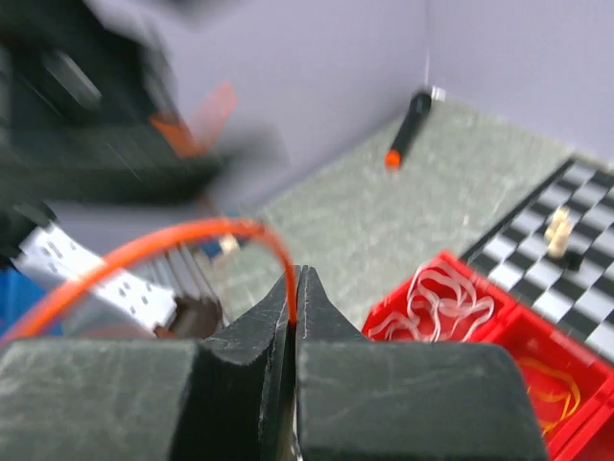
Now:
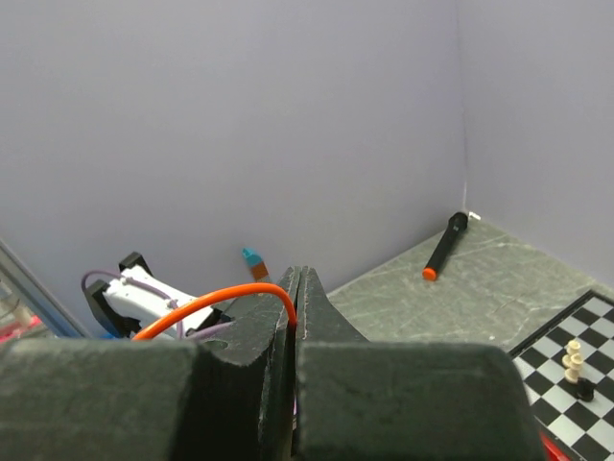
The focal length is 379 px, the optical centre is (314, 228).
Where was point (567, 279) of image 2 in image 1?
[544, 151]
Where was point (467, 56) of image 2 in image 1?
out of view
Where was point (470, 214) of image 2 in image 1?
[433, 94]
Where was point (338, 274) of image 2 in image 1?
[289, 173]
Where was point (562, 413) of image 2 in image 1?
[549, 286]
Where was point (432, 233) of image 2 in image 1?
[392, 118]
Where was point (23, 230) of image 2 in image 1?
out of view
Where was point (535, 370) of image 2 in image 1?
[517, 247]
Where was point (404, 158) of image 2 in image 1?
[356, 22]
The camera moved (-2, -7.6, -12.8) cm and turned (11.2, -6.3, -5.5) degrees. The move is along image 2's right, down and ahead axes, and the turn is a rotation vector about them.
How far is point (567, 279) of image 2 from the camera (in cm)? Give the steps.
Same point in image 1: (544, 151)
Lens distortion: small
With the camera's turn undone = (544, 151) rotated by (-11.2, 6.3, 5.5) degrees = (604, 249)
Parallax in x = 604 − 567 = 37 px
Pixels from centre = 604 − 314 = 290 px
Depth = (focal length × move right − pixels from centre × move ahead) ÷ parallax = (379 × (-2) − 290 × (-12.8)) ÷ 37 = (-758 − (-3712)) ÷ 37 = 2954 ÷ 37 = 79.8 cm
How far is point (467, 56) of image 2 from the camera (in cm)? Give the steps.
Same point in image 1: out of view, so can't triangulate
Depth ≈ 85.6 cm
